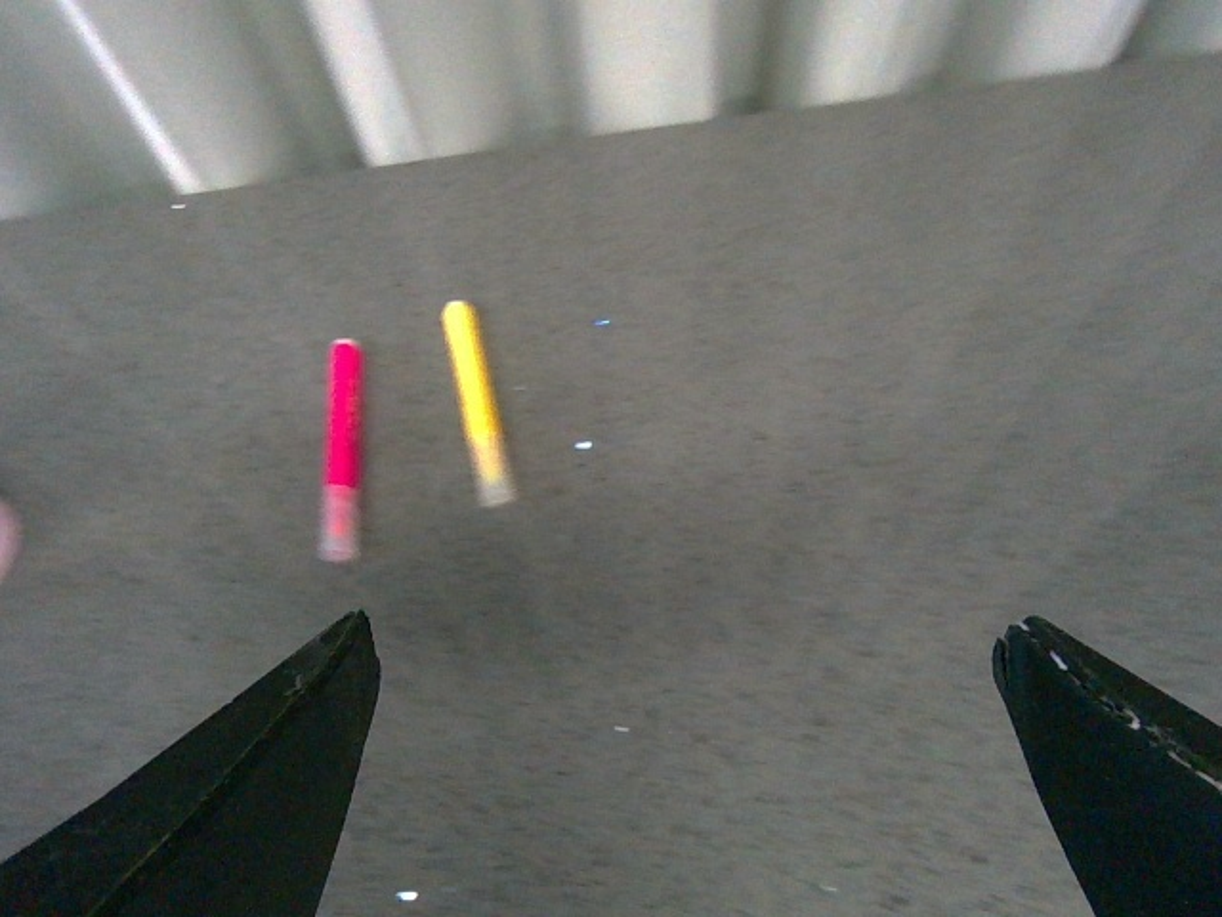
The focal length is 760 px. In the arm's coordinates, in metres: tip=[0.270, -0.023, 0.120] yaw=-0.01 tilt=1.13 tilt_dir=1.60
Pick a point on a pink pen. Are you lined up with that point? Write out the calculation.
Pink pen: pixel (340, 446)
Going straight down, the gripper lands at: (670, 864)
Offset right in the picture ≈ -0.163 m
Offset up in the picture ≈ 0.190 m
Picture right, in the arm's axes = (cos(yaw), sin(yaw)) = (cos(-0.01), sin(-0.01)) = (1.000, -0.010)
Picture up, in the arm's axes = (-sin(yaw), cos(yaw)) = (0.010, 1.000)
Move = offset right × picture right + offset up × picture up = -0.163 × (1.000, -0.010) + 0.190 × (0.010, 1.000) = (-0.161, 0.192) m
Target = tip + move = (0.270, -0.023) + (-0.161, 0.192) = (0.109, 0.169) m
Distance to move = √((-0.161)² + 0.192²) = 0.251 m
Lined up (within 0.02 m)? 0.251 ≥ 0.02, so no
